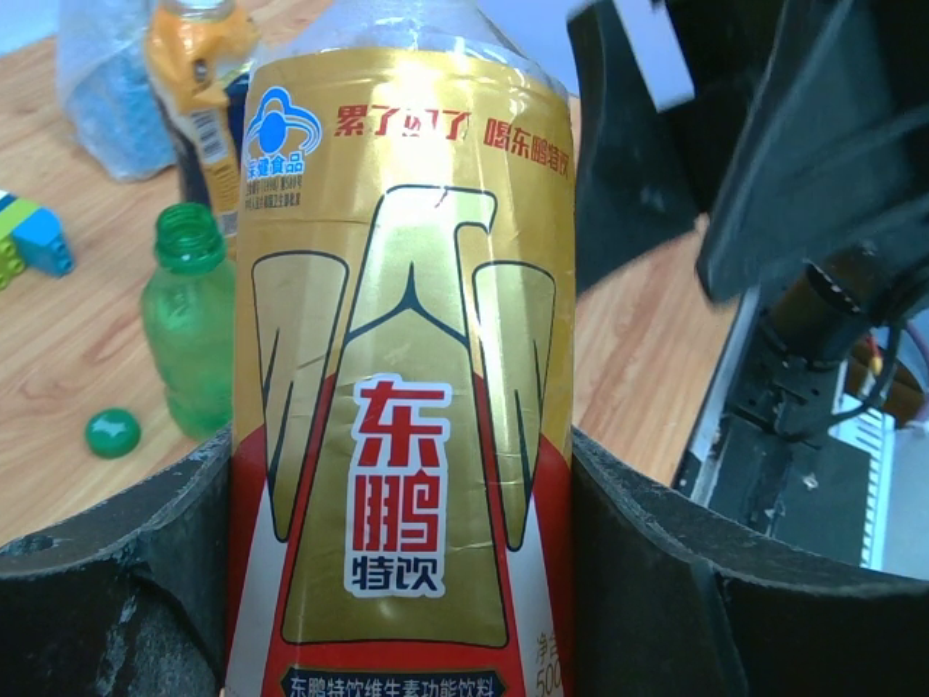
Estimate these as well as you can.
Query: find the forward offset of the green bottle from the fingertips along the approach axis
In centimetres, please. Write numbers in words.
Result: twelve centimetres
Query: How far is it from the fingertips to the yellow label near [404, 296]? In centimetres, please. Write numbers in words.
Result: six centimetres
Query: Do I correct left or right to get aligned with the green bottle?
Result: left
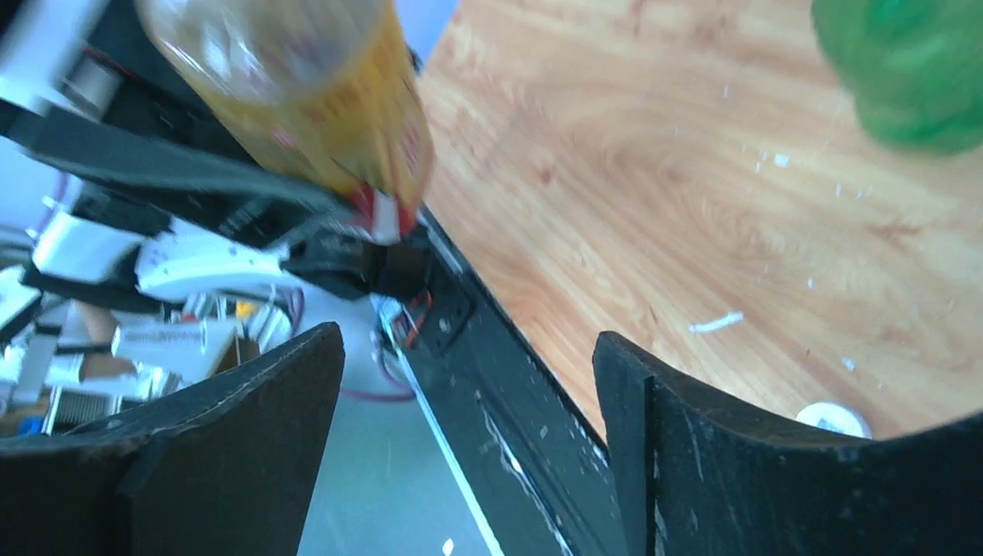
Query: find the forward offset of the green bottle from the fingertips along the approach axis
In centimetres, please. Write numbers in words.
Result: eleven centimetres
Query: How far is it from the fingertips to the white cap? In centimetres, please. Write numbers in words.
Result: twenty-one centimetres
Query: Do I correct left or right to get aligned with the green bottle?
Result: right
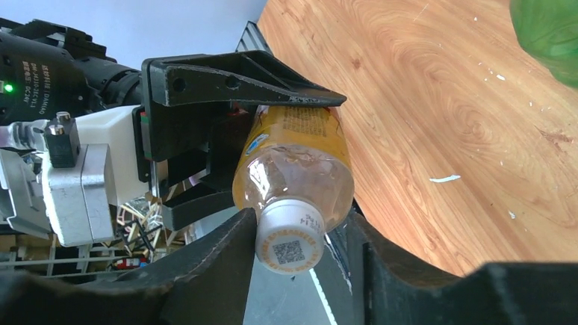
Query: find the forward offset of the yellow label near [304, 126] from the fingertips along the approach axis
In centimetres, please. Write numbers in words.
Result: six centimetres
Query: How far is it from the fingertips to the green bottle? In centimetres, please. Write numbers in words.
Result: seventeen centimetres
